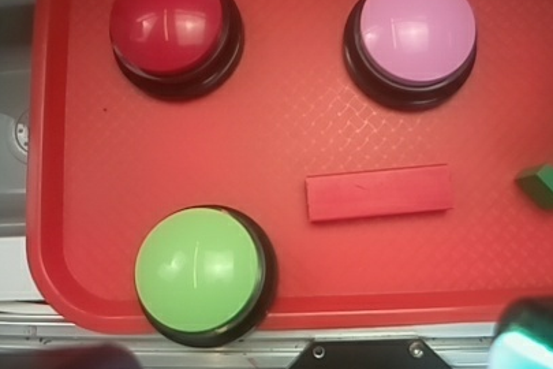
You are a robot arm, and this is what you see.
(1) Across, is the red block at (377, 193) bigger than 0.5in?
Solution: yes
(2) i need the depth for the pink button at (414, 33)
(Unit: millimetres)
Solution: approx. 268mm
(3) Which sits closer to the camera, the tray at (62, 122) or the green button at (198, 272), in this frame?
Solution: the green button
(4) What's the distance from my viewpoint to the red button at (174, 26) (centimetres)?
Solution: approx. 27cm
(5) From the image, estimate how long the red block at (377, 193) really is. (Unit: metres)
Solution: approx. 0.09m
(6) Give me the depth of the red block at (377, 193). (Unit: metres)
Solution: approx. 0.29m
